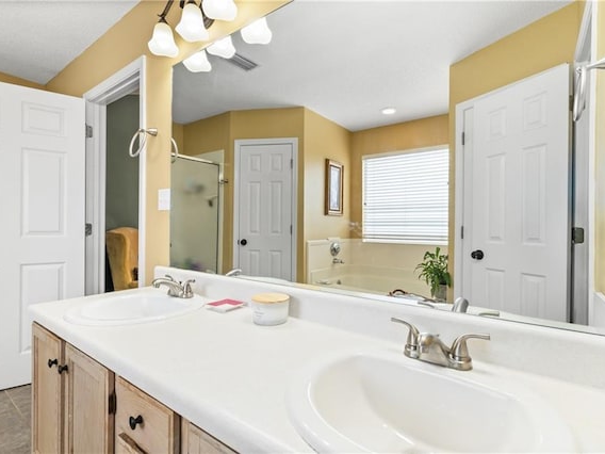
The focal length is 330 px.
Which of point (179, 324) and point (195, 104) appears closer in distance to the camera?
point (179, 324)

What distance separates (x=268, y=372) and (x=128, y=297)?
104cm

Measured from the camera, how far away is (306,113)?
128 centimetres

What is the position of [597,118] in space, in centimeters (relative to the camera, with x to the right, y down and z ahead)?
(65, -24, 73)

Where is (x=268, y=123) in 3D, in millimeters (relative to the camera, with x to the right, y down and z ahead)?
(-141, -436, 1392)

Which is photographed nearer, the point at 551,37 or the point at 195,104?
the point at 551,37

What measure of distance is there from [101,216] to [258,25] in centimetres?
193

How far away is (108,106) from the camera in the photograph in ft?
8.52

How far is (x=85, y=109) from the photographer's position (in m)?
2.47

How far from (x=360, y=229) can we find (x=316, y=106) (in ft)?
1.66

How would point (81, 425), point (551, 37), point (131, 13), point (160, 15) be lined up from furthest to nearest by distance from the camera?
point (131, 13)
point (160, 15)
point (81, 425)
point (551, 37)

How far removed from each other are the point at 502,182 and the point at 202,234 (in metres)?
1.32

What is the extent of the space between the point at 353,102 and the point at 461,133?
1.31 feet

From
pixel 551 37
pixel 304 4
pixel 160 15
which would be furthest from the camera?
pixel 160 15

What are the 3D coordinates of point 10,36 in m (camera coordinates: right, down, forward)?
(-2.02, -1.31, 2.29)

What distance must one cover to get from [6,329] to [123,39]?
2034mm

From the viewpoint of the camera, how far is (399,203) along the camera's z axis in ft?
3.45

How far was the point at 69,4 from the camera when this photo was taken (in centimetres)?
198

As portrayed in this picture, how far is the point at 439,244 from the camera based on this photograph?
0.95 metres

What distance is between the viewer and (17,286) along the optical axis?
2.22m

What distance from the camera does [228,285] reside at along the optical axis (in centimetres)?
144

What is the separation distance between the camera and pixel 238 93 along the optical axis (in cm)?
150
